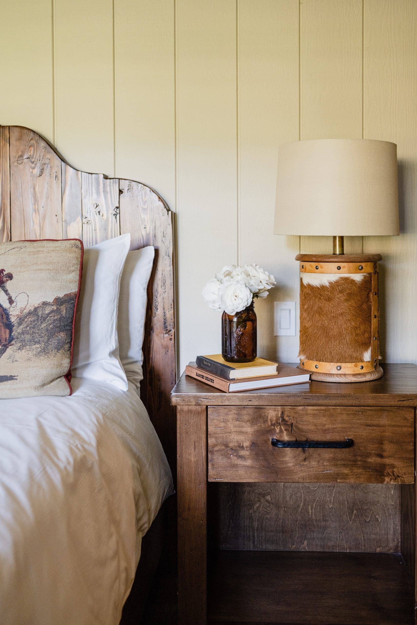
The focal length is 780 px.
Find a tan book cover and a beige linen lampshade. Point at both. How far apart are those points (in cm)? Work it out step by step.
Tan book cover: at (249, 382), depth ≈ 213.3 cm
Beige linen lampshade: at (337, 187), depth ≈ 212.5 cm
Gap in the image plane ≈ 58.6 cm
Depth gap = 213.3 - 212.5 = 0.8 cm
Distance = √(gap in the image plane² + depth gap²) = √(58.6² + 0.8²) = 58.6 cm
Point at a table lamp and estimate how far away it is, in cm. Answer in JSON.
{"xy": [337, 277], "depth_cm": 222.4}
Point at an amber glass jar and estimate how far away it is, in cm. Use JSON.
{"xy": [239, 336], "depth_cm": 225.0}
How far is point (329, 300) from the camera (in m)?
2.23
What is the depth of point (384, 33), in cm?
244.7
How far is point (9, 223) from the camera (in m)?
2.51
